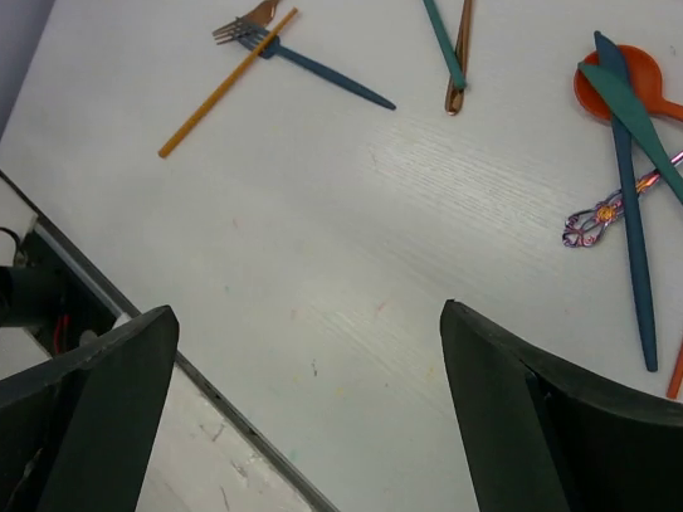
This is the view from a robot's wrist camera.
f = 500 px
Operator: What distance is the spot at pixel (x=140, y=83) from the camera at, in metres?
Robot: approx. 0.519 metres
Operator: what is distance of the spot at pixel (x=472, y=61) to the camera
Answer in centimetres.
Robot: approx. 33.9 centimetres
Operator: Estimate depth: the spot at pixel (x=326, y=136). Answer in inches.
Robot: approx. 15.4 inches
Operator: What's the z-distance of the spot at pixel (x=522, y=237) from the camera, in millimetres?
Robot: approx. 308 millimetres
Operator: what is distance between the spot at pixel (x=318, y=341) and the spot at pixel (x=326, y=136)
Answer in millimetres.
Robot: approx. 159 millimetres
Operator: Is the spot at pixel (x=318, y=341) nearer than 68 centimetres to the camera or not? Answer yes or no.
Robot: yes
